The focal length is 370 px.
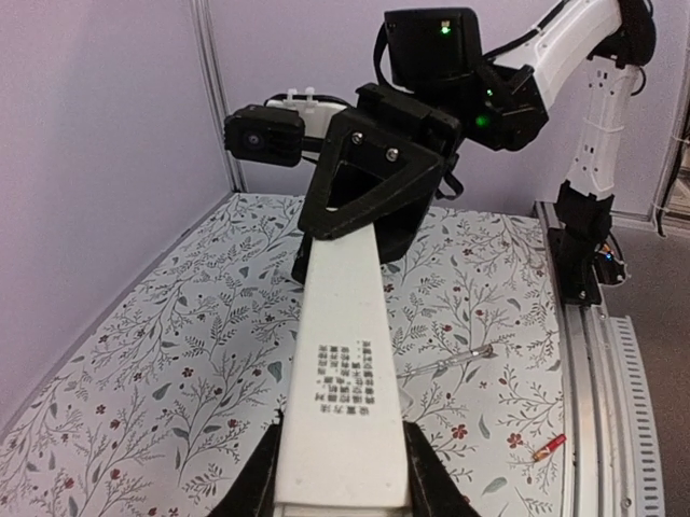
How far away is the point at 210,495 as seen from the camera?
1.019ft

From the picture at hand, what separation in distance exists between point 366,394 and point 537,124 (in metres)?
0.277

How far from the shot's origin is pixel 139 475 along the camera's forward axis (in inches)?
12.82

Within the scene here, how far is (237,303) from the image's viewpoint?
55.6 centimetres

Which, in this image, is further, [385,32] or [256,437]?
[256,437]

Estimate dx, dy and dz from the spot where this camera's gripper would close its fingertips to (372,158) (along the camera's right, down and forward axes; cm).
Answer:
(1.6, -10.2, 9.7)

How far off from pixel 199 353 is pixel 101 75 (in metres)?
0.509

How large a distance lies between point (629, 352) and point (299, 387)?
1.659 feet

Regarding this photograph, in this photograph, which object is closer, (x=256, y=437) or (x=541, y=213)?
(x=256, y=437)

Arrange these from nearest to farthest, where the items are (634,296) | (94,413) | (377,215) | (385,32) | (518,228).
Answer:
(377,215)
(385,32)
(94,413)
(634,296)
(518,228)

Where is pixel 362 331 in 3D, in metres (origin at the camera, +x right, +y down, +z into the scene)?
(0.006, 0.023, 0.109)

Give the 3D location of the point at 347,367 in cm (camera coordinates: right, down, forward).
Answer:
(0.2, 3.1, 9.6)

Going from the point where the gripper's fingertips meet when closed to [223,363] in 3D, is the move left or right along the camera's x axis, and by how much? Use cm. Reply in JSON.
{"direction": "left", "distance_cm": 15.7}

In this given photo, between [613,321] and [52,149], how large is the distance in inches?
35.31

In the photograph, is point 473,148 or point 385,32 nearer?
point 385,32

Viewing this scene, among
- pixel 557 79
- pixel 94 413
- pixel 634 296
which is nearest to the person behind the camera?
pixel 557 79

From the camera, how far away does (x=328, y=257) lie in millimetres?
145

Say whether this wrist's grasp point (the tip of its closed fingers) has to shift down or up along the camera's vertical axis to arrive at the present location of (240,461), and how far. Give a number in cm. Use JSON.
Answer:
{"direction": "down", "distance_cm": 17.3}

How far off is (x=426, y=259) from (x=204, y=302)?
37.0 centimetres

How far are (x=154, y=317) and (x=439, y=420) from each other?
1.491 ft

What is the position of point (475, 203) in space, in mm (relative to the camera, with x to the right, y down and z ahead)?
(299, -112, 779)

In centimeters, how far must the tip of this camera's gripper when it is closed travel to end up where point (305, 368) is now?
2.3

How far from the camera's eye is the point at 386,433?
0.077 m

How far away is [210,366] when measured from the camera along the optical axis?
0.455 meters

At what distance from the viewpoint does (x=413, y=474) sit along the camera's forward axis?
0.224 feet

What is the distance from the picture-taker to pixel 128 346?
49.3 centimetres

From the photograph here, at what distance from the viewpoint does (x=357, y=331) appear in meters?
0.109
